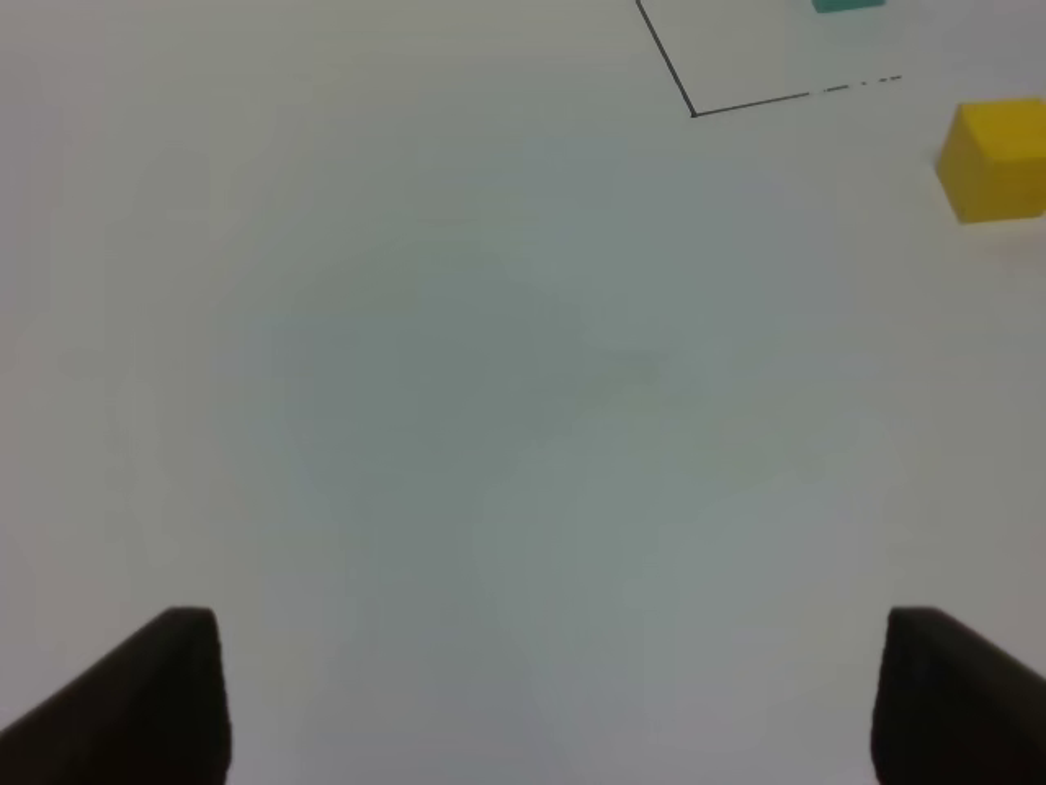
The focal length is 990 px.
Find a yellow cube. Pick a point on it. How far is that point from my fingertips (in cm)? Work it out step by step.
Where the fingertips would meet: at (559, 640), depth ≈ 12.4 cm
Yellow cube: at (996, 159), depth ≈ 46.5 cm
Forward = object depth - fingertip depth = 46.5 - 12.4 = 34.1 cm
Right of the fingertips ≈ 21.2 cm
Down from the fingertips ≈ -14.1 cm
Distance = √(forward² + right² + down²) = √(34.1² + 21.2² + (-14.1)²) = 42.6 cm
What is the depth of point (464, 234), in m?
0.49
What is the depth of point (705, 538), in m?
0.38
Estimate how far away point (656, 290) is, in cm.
46.2
